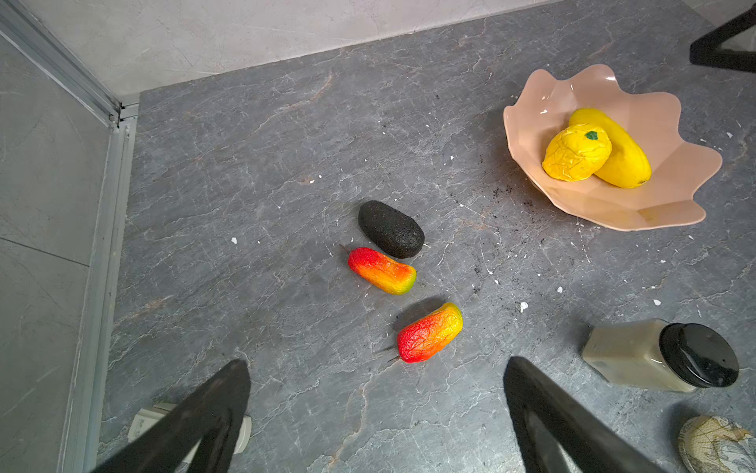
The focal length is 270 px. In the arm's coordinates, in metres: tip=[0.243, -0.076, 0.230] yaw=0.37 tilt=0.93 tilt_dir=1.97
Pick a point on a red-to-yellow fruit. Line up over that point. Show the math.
Red-to-yellow fruit: pixel (423, 337)
Going straight down, the gripper lands at: (382, 374)
Error right in the image ≈ 0.044 m
Error up in the image ≈ 0.033 m
Image right, in the arm's axes = (cos(yaw), sin(yaw)) = (cos(0.37), sin(0.37)) = (0.932, 0.362)
Image up, in the arm's axes = (-sin(yaw), cos(yaw)) = (-0.362, 0.932)
Move = error right * image right + error up * image up = 0.044 * (0.932, 0.362) + 0.033 * (-0.362, 0.932) = (0.029, 0.047) m
Target = tip + move = (0.243, -0.076) + (0.029, 0.047) = (0.272, -0.029) m
Distance to move = sqrt(0.029^2 + 0.047^2) = 0.055 m
Lined up to begin with (within 0.02 m)? 0.055 >= 0.02, so no
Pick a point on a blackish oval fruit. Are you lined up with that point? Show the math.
Blackish oval fruit: pixel (392, 229)
Going straight down, the gripper lands at: (382, 374)
Error right in the image ≈ 0.014 m
Error up in the image ≈ 0.146 m
Image right, in the arm's axes = (cos(yaw), sin(yaw)) = (cos(0.37), sin(0.37)) = (0.932, 0.362)
Image up, in the arm's axes = (-sin(yaw), cos(yaw)) = (-0.362, 0.932)
Move = error right * image right + error up * image up = 0.014 * (0.932, 0.362) + 0.146 * (-0.362, 0.932) = (-0.040, 0.141) m
Target = tip + move = (0.243, -0.076) + (-0.040, 0.141) = (0.203, 0.065) m
Distance to move = sqrt((-0.040)^2 + 0.141^2) = 0.147 m
Lined up (within 0.02 m)? 0.147 >= 0.02, so no
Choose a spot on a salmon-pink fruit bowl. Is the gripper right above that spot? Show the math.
Salmon-pink fruit bowl: pixel (652, 205)
Going straight down, the gripper lands at: (382, 374)
Error right in the image ≈ 0.354 m
Error up in the image ≈ 0.181 m
Image right, in the arm's axes = (cos(yaw), sin(yaw)) = (cos(0.37), sin(0.37)) = (0.932, 0.362)
Image up, in the arm's axes = (-sin(yaw), cos(yaw)) = (-0.362, 0.932)
Move = error right * image right + error up * image up = 0.354 * (0.932, 0.362) + 0.181 * (-0.362, 0.932) = (0.264, 0.297) m
Target = tip + move = (0.243, -0.076) + (0.264, 0.297) = (0.507, 0.221) m
Distance to move = sqrt(0.264^2 + 0.297^2) = 0.397 m
Lined up (within 0.02 m)? 0.397 >= 0.02, so no
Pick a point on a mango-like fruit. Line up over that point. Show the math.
Mango-like fruit: pixel (579, 150)
Going straight down, the gripper lands at: (382, 374)
Error right in the image ≈ 0.257 m
Error up in the image ≈ 0.239 m
Image right, in the arm's axes = (cos(yaw), sin(yaw)) = (cos(0.37), sin(0.37)) = (0.932, 0.362)
Image up, in the arm's axes = (-sin(yaw), cos(yaw)) = (-0.362, 0.932)
Move = error right * image right + error up * image up = 0.257 * (0.932, 0.362) + 0.239 * (-0.362, 0.932) = (0.153, 0.316) m
Target = tip + move = (0.243, -0.076) + (0.153, 0.316) = (0.396, 0.240) m
Distance to move = sqrt(0.153^2 + 0.316^2) = 0.351 m
Lined up to begin with (within 0.02 m)? 0.351 >= 0.02, so no
